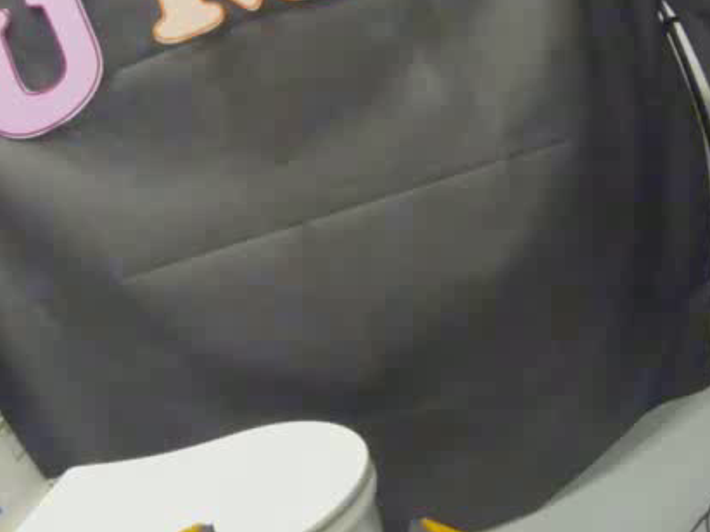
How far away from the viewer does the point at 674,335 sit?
33 inches.
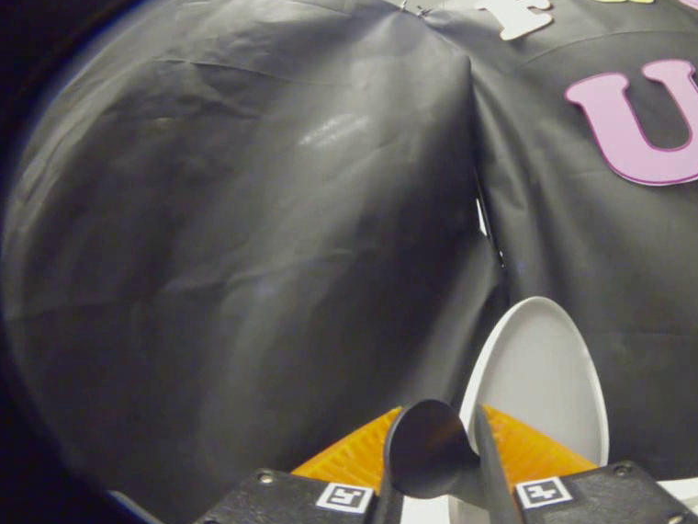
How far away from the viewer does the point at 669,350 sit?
9 inches.
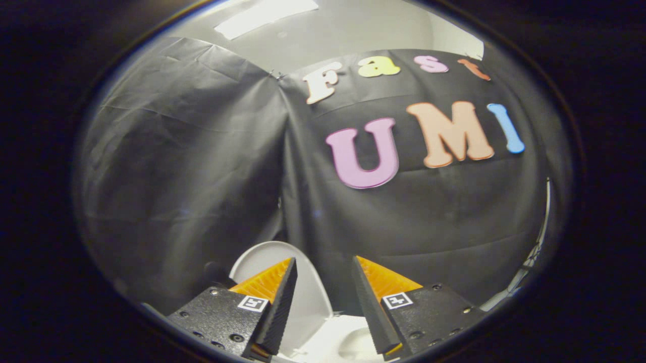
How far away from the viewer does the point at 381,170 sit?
23 inches.
